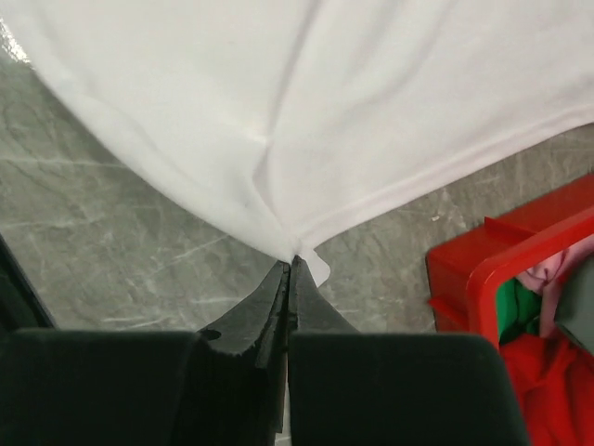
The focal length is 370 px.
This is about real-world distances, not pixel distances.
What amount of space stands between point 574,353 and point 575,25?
271 millimetres

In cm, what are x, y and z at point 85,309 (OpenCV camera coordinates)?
(-13.7, 5.6, 22.7)

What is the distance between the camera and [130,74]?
0.20m

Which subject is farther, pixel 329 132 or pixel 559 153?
pixel 559 153

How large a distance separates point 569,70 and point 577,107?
0.118ft

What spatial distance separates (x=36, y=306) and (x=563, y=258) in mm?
369

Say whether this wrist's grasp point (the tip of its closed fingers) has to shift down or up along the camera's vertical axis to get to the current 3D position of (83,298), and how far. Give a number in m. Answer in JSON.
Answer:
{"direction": "down", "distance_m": 0.030}

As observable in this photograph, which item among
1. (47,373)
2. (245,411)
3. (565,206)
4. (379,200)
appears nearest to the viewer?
(47,373)

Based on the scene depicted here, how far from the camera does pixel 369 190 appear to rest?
273 millimetres

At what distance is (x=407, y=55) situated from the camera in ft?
0.84

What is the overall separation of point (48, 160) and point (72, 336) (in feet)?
0.69

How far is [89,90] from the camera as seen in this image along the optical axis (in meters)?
0.20

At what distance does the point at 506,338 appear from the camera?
329 millimetres

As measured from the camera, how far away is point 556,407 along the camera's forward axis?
11.82 inches

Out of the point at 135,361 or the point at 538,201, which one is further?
the point at 538,201

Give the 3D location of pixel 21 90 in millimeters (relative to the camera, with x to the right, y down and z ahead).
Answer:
(-146, -68, 187)

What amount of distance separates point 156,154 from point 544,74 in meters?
0.31

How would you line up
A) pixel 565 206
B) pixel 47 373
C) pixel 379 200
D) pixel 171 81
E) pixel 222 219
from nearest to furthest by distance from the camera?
pixel 47 373 → pixel 171 81 → pixel 222 219 → pixel 379 200 → pixel 565 206

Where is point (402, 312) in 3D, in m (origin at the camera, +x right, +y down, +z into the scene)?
(0.086, 0.080, 0.318)

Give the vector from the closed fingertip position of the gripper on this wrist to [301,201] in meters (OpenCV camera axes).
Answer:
(0.003, -0.032, 0.107)

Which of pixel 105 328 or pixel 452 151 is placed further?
pixel 452 151

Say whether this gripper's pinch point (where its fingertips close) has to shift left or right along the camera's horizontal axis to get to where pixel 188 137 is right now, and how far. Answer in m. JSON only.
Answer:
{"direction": "left", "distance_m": 0.064}

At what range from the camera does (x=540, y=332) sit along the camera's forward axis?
1.054 ft

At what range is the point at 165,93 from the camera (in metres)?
0.21

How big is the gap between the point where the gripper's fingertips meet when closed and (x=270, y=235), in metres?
0.10

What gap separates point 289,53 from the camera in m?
0.23

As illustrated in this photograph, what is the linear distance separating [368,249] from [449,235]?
8.0 cm
